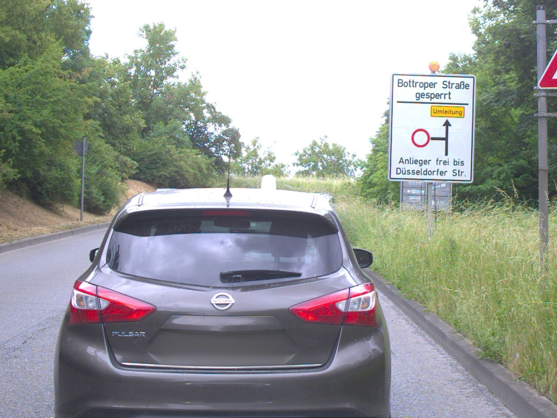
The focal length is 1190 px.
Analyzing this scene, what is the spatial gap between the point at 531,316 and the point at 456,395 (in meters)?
0.89

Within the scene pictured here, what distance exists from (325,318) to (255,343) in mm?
367

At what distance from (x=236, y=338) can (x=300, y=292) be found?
0.40 meters

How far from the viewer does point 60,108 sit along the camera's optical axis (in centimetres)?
3370

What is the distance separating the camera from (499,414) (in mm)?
8236

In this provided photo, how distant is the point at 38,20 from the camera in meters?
38.3

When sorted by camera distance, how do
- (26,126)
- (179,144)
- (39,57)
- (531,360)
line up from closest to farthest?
1. (531,360)
2. (26,126)
3. (39,57)
4. (179,144)

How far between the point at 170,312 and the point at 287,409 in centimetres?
74

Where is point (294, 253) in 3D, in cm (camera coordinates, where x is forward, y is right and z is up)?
(606, 8, -23)

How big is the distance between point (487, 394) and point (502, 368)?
1.85ft

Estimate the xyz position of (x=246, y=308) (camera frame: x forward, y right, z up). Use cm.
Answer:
(579, -16, -48)

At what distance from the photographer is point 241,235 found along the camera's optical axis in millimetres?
6005

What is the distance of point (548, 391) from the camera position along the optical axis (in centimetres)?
815

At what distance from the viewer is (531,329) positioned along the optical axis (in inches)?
342

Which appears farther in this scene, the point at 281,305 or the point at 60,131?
the point at 60,131

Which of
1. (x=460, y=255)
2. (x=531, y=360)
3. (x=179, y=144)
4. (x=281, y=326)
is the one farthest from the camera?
(x=179, y=144)

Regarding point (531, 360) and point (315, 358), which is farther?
point (531, 360)

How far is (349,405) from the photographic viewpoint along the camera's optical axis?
19.0 ft

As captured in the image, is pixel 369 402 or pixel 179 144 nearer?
pixel 369 402

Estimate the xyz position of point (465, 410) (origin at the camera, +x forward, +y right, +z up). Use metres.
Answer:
(8.47, 1.33, -1.42)

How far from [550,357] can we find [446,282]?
548 cm

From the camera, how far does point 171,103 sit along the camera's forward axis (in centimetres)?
7529

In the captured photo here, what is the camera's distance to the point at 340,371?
581 centimetres
